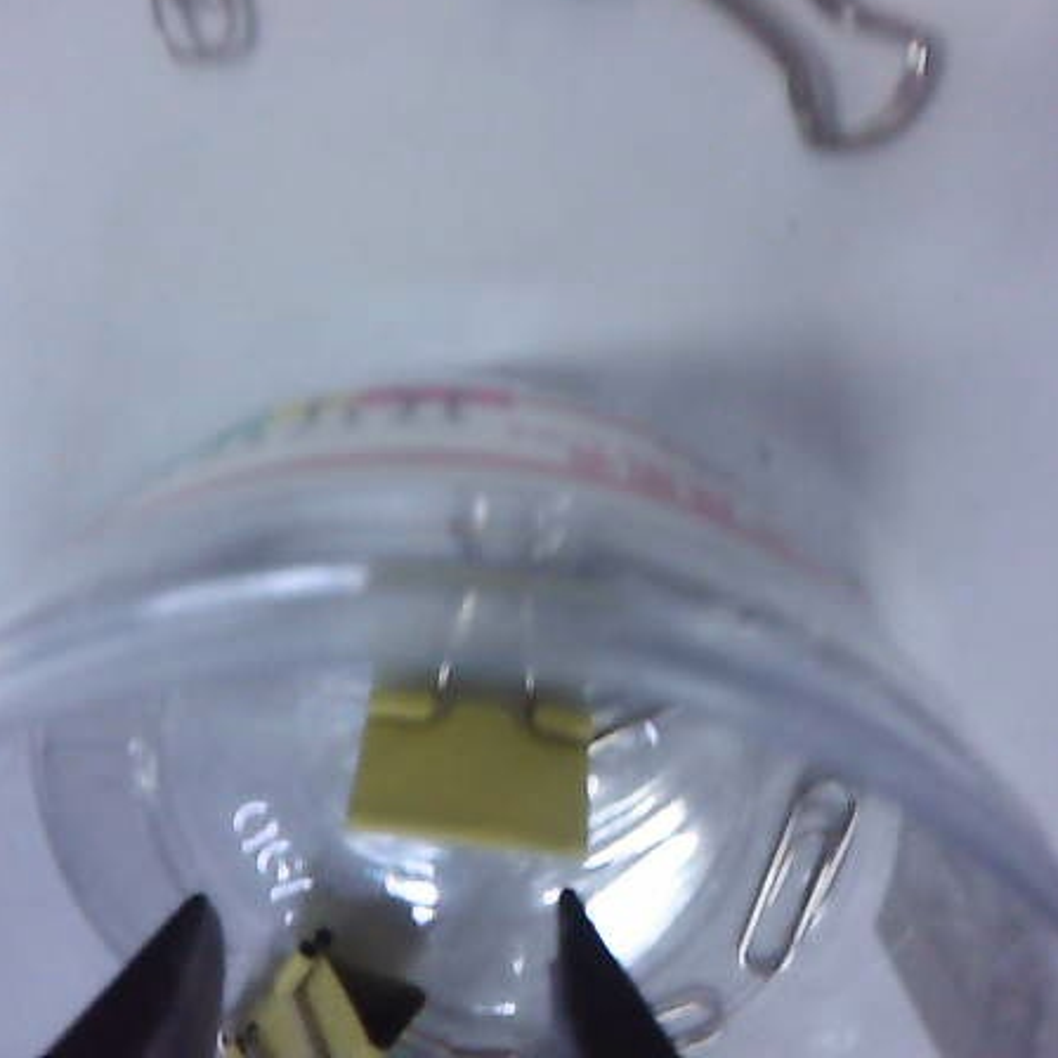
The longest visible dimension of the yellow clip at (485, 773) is 2.4 centimeters.
